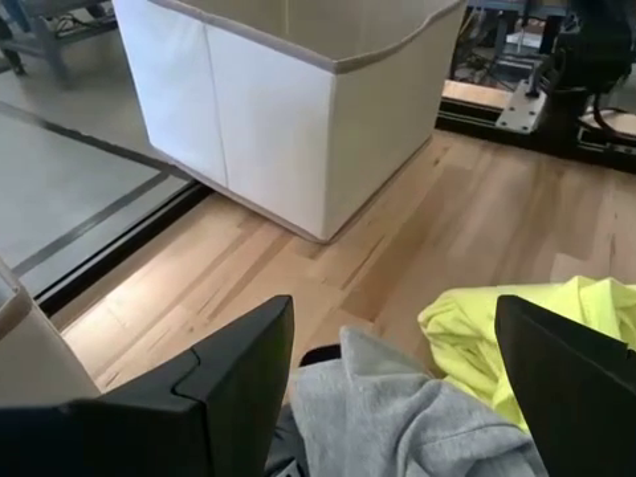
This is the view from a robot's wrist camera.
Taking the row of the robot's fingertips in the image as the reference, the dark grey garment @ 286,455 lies below it.
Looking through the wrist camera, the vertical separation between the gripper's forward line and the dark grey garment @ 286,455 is 18 centimeters down.
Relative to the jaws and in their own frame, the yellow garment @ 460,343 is 7 centimeters to the right, 13 centimeters down and 19 centimeters forward.
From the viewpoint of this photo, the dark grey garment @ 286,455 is 29 centimeters away.
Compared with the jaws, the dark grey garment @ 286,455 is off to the left.
